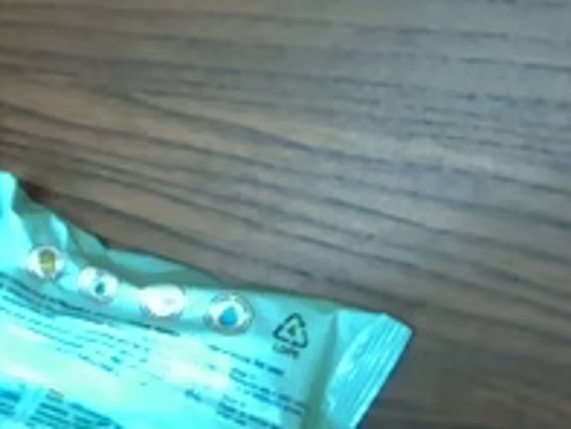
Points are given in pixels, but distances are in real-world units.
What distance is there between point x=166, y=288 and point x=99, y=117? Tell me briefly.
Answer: Somewhere around 0.063 m.
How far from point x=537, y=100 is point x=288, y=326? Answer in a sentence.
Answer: The distance is about 0.094 m.
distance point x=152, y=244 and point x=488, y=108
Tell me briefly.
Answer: 0.105 m or so.
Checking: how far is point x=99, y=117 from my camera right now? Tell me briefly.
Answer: Close to 0.290 m.
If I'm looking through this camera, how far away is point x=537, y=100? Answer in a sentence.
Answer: The depth is 0.272 m.
